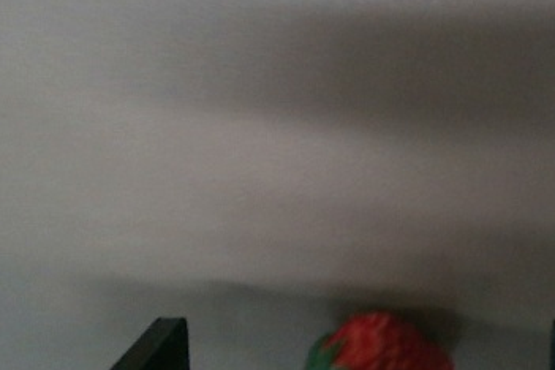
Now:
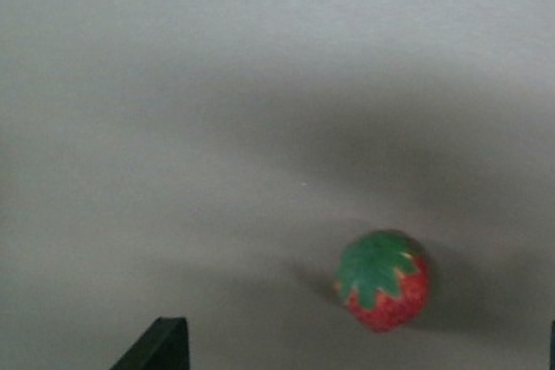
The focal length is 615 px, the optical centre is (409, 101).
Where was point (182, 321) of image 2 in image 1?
on the gripper
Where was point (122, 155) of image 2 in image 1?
out of view
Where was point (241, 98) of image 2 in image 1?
out of view
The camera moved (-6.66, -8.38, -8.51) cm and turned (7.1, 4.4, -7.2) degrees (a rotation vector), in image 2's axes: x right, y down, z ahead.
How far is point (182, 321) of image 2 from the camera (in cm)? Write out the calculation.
In image 1: it moves with the camera, so can't triangulate
Depth by eye ≈ 14.7 cm
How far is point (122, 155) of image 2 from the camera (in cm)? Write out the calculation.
In image 1: out of view, so can't triangulate
Depth by eye ≈ 21.9 cm
